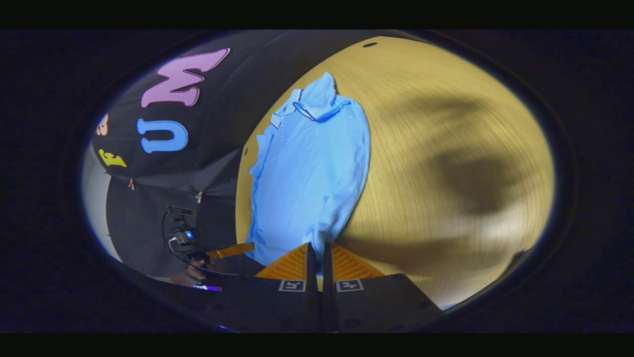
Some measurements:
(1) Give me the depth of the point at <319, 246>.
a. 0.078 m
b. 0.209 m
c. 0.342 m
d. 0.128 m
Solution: d
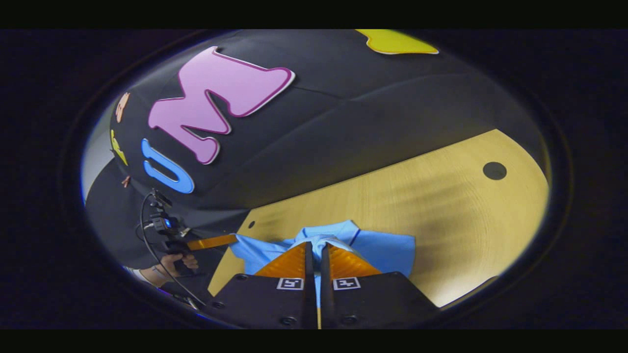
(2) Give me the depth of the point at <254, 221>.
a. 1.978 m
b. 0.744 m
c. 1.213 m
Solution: b
